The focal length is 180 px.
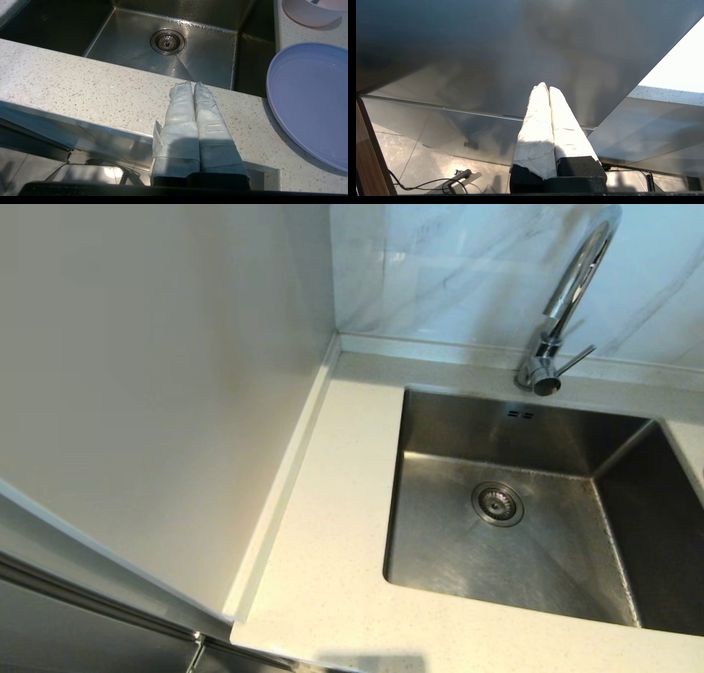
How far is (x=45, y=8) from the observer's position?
396 millimetres

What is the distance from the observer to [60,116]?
23.9 centimetres

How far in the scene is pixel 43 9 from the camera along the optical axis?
394 mm

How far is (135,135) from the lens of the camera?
0.767 feet
